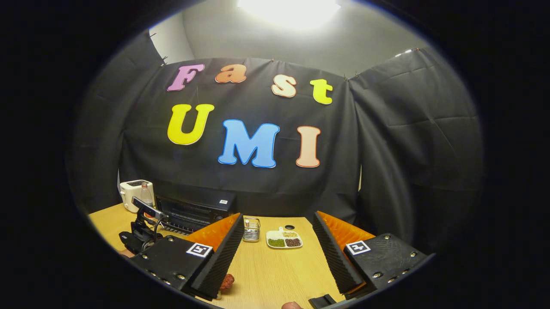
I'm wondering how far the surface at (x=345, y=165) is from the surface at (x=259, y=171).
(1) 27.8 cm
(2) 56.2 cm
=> (2)
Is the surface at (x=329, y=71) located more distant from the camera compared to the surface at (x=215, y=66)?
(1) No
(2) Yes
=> (2)
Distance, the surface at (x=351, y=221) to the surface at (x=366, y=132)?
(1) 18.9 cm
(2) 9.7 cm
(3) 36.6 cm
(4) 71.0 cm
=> (4)
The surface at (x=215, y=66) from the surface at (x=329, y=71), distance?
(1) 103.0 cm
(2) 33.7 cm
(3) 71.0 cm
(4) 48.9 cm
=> (1)
